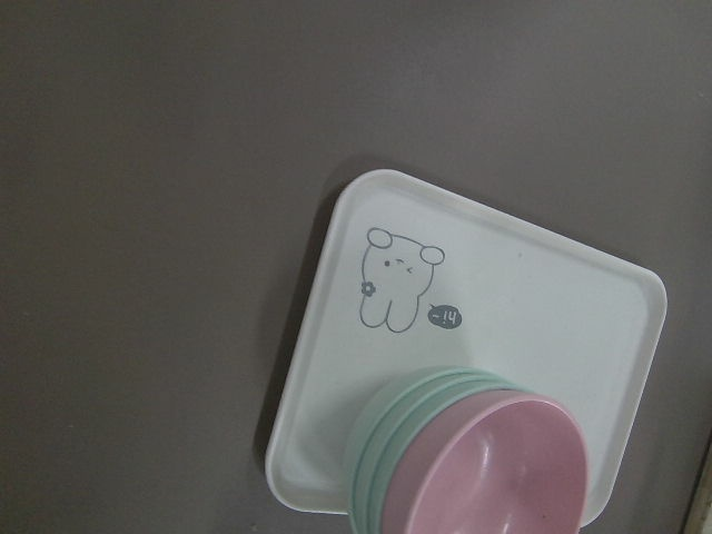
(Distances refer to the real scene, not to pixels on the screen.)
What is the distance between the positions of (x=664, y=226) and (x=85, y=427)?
0.45 m

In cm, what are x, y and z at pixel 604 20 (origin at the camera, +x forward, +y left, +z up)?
(38.5, -18.5, 18.6)

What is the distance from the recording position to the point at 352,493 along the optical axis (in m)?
0.29

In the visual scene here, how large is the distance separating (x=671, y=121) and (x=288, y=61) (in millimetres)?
324

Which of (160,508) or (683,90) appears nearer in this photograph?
(160,508)

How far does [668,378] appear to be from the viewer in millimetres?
462

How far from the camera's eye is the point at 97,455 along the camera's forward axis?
0.936 ft

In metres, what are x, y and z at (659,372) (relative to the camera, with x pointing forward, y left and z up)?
(0.457, -0.268, -0.090)

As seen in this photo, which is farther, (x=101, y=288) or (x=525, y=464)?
(x=525, y=464)

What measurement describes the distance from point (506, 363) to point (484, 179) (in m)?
0.14

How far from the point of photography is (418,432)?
0.871ft

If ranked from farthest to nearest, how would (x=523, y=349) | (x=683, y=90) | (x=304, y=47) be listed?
(x=683, y=90), (x=523, y=349), (x=304, y=47)

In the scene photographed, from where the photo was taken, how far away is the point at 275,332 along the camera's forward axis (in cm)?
31.6

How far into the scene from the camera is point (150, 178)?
27.9 centimetres

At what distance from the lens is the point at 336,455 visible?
34.2 centimetres

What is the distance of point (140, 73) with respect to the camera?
27.1cm

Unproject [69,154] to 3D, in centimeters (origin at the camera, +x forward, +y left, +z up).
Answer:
(26.3, 14.6, 5.9)

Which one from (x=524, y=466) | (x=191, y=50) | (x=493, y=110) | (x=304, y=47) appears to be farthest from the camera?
(x=493, y=110)

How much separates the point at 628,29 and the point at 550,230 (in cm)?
16.9

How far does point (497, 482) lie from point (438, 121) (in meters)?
0.24

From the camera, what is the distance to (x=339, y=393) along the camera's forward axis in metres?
0.34

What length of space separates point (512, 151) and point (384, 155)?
0.330 ft

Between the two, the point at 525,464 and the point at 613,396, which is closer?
the point at 525,464
